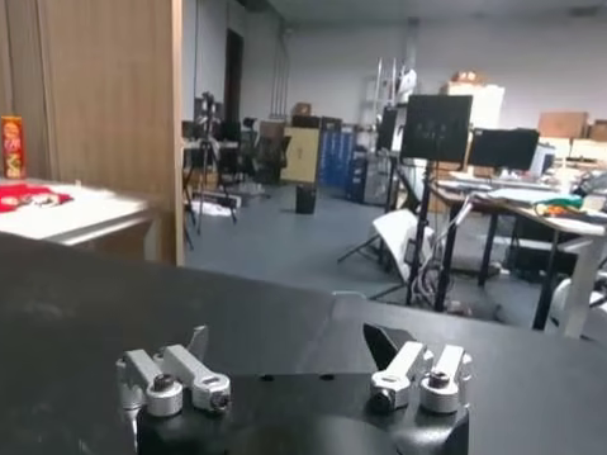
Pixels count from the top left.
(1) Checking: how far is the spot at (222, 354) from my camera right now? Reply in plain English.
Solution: 1.4 ft or so.
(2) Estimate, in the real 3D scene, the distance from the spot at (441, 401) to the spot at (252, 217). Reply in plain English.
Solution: 15.6 ft
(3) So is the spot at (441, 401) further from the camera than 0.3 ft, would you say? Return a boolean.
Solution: True
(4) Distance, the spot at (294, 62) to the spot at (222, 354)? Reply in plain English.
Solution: It comes to 26.7 ft.
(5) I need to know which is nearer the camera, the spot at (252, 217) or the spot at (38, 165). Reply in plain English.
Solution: the spot at (38, 165)
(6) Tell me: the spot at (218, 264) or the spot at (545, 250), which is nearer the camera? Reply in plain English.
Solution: The spot at (218, 264) is nearer.
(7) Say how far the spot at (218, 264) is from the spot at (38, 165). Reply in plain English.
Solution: Roughly 5.6 ft.
